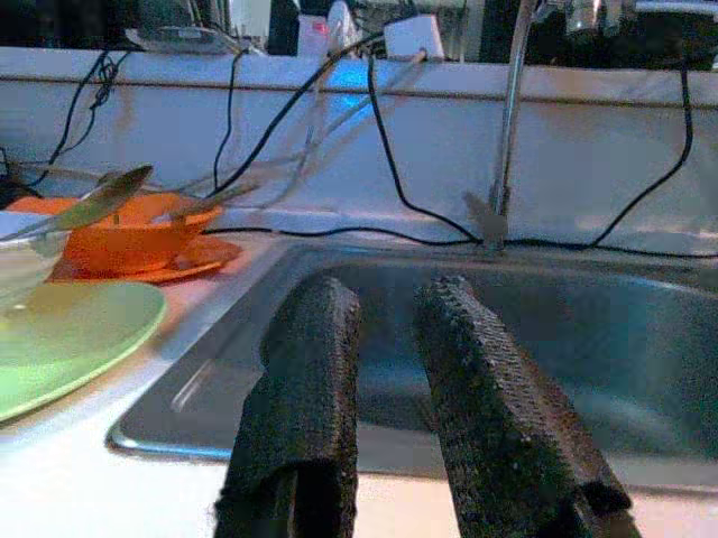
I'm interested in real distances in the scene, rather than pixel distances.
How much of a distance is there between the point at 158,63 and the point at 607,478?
25.95 inches

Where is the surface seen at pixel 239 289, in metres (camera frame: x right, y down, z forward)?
(-0.099, 0.024, 0.381)

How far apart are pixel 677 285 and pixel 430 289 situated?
0.513 meters

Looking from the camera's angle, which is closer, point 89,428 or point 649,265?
point 89,428

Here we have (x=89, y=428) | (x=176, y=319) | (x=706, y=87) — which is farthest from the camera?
(x=706, y=87)

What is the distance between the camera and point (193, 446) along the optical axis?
0.586 ft

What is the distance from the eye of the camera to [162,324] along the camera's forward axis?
0.965 ft

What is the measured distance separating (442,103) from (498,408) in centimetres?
56.6

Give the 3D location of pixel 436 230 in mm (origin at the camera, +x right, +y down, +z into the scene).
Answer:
(107, -41, 606)

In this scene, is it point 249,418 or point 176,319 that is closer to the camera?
point 249,418

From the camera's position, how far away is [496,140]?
57.9 centimetres

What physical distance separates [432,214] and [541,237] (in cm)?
15.3

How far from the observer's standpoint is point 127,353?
0.779 feet

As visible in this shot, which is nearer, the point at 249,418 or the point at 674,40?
the point at 249,418

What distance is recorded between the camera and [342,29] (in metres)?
0.572

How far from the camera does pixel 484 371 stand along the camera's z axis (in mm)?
69

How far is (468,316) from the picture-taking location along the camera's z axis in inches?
3.14

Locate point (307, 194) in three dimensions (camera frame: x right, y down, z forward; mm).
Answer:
(-67, -91, 622)

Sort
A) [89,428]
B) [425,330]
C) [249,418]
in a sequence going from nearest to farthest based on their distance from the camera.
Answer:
1. [249,418]
2. [425,330]
3. [89,428]

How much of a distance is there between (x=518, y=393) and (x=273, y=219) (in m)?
0.580

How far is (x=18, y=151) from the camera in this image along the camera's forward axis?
2.090ft

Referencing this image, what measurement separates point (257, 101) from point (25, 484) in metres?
0.522

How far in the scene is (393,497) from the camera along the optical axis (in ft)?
0.498
